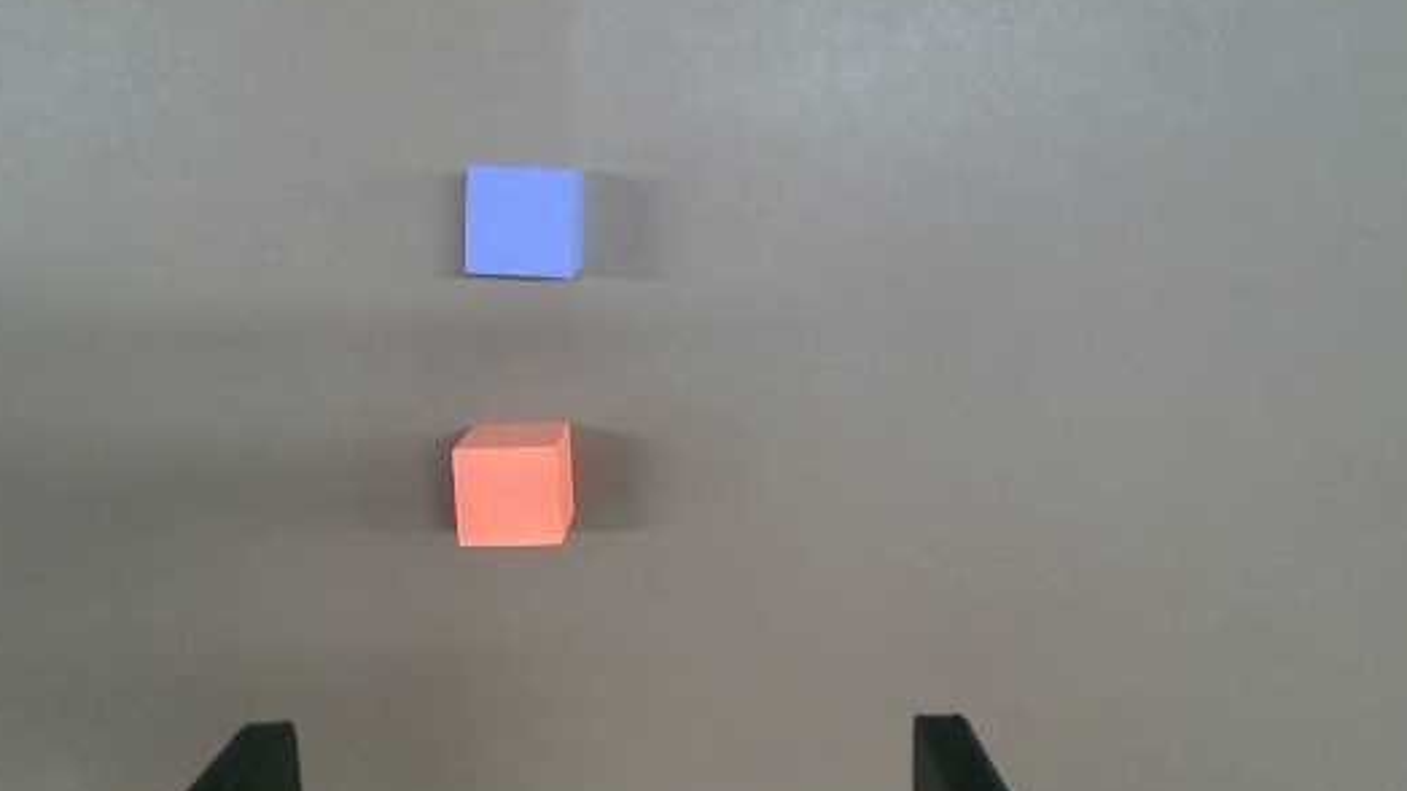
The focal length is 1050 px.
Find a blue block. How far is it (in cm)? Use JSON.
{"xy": [523, 211], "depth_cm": 57.8}
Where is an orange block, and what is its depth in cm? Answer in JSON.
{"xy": [512, 466], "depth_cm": 60.9}
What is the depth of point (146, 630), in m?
0.70
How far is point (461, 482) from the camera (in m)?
0.61
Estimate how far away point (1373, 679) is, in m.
0.68
